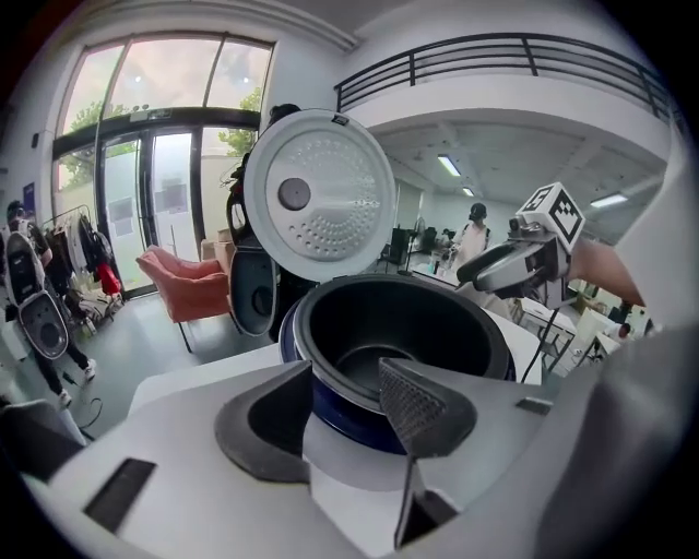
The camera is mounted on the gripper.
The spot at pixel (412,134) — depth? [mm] 2282 millimeters or so.
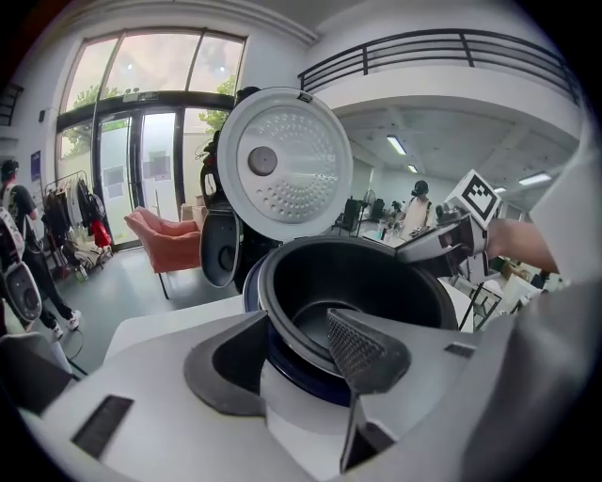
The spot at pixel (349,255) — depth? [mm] 209 millimeters or so.
